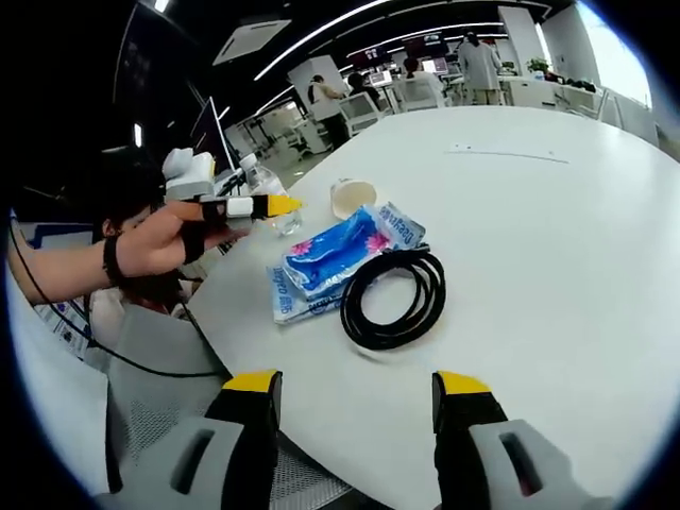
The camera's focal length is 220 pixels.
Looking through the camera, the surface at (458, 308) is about 19.5 cm away.
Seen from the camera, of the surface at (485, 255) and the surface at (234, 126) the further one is the surface at (234, 126).
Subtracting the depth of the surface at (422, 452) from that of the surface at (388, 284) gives 13.0 cm.
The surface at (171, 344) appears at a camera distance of 26.1 cm.
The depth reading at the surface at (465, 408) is 6.5 cm.
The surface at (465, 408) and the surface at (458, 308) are 14.3 cm apart.
